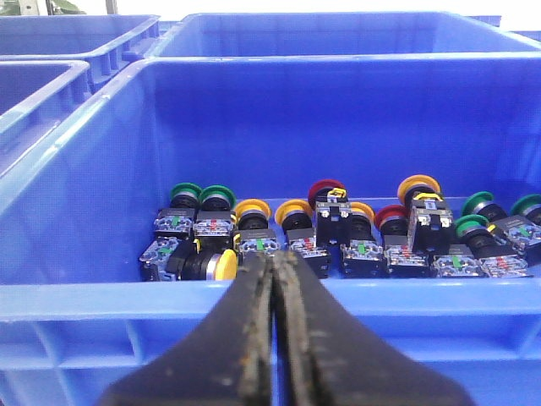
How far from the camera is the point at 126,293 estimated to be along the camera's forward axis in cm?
14.3

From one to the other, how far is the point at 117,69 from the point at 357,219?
0.319 meters

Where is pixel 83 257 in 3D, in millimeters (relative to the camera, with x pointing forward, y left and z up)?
(251, 113, -44)

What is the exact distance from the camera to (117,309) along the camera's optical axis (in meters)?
0.137

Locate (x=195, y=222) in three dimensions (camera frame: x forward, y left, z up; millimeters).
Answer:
(390, 71, -35)

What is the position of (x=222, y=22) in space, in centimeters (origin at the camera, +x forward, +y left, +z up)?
(67.2, 7.8, 26.1)

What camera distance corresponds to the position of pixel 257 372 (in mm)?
67

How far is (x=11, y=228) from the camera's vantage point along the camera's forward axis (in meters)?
0.185

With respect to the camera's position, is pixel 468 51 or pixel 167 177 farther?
pixel 468 51

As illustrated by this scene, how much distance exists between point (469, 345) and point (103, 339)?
0.136 m

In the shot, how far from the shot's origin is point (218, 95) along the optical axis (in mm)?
411

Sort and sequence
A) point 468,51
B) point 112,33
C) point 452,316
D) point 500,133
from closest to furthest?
point 452,316 → point 500,133 → point 468,51 → point 112,33

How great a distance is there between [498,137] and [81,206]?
0.410 m

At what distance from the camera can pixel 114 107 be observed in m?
0.312

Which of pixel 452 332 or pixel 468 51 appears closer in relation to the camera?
pixel 452 332

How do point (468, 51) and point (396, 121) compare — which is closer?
point (396, 121)

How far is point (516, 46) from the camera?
48.9cm

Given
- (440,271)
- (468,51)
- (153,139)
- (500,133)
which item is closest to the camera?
(440,271)

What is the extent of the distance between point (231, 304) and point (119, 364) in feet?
0.280

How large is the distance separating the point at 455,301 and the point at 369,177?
0.328 meters

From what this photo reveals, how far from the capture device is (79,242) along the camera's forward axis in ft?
0.810

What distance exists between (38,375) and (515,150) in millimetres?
472

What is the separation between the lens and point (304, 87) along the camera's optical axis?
1.345 feet
